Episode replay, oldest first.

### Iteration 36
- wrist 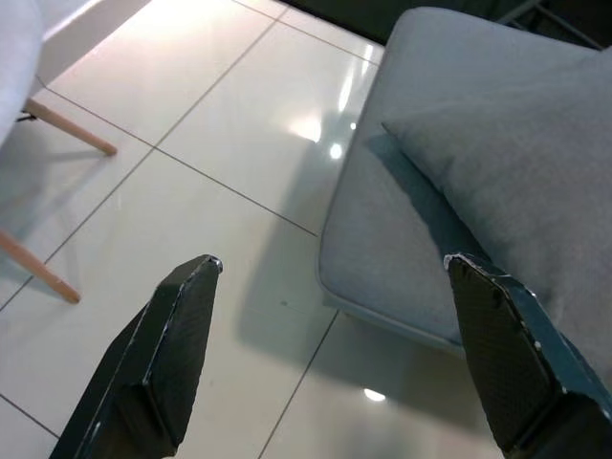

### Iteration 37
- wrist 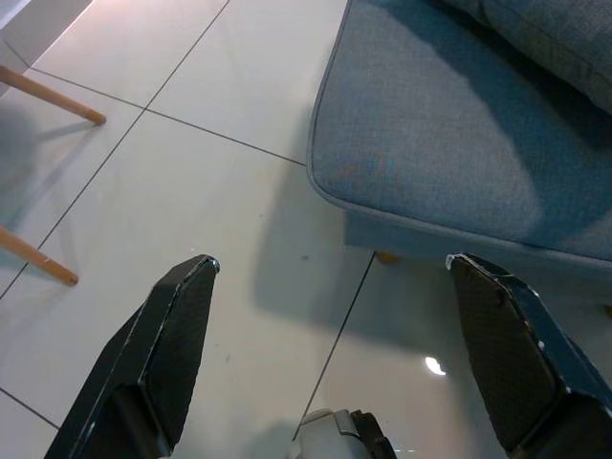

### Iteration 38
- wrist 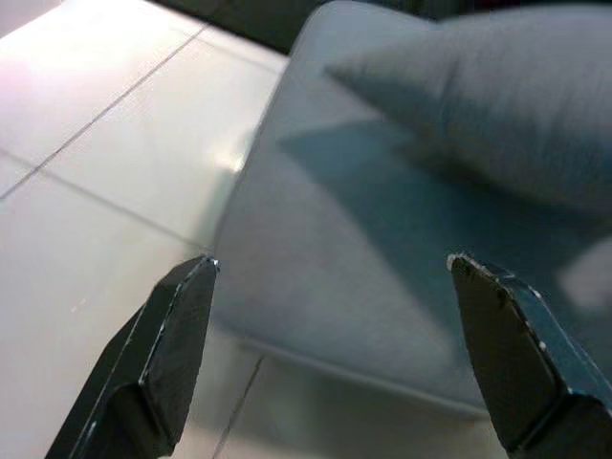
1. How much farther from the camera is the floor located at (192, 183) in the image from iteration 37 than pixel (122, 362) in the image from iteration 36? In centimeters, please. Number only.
71.5
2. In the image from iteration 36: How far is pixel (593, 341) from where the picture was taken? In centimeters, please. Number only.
40.5
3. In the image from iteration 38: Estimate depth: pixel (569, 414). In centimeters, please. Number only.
6.4
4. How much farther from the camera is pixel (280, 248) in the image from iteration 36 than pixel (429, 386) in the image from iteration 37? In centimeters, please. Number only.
29.5
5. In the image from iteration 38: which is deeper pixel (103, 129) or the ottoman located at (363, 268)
pixel (103, 129)
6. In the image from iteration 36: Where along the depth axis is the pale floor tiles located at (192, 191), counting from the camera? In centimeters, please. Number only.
93.0
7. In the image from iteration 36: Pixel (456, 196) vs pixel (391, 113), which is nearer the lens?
pixel (456, 196)
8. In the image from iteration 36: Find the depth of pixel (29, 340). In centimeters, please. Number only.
77.1
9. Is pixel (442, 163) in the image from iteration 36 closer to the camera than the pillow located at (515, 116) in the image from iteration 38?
Nope
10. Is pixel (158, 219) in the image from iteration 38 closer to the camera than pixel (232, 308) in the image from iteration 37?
Nope
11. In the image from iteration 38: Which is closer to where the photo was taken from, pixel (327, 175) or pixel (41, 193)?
pixel (327, 175)
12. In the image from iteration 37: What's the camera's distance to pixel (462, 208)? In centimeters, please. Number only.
29.6
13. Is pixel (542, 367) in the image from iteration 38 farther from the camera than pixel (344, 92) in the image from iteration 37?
Nope
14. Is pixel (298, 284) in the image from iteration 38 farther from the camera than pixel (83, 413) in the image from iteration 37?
Yep
